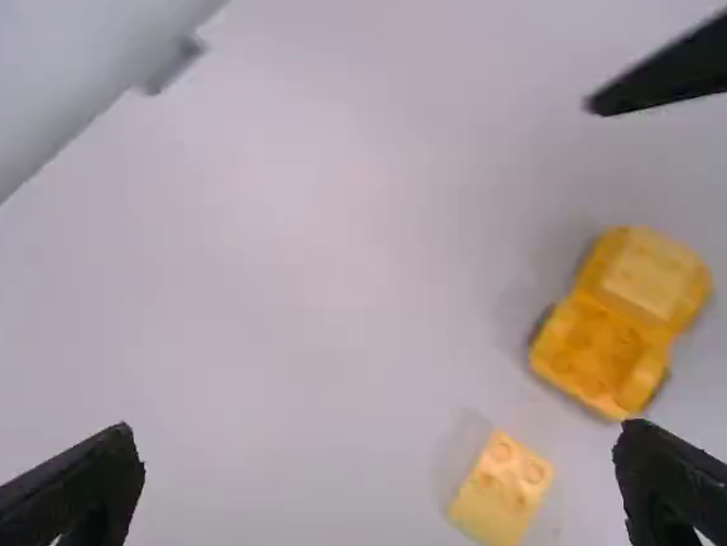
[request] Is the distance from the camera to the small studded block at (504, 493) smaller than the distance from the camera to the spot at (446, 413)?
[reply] yep
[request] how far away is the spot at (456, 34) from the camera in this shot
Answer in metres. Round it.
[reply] Roughly 0.37 metres.
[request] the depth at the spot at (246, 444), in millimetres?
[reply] 272 millimetres.
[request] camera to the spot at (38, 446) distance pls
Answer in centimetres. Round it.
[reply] I'd estimate 30 centimetres.
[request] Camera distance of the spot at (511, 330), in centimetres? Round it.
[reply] About 27 centimetres from the camera.
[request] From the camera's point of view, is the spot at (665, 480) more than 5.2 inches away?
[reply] nope
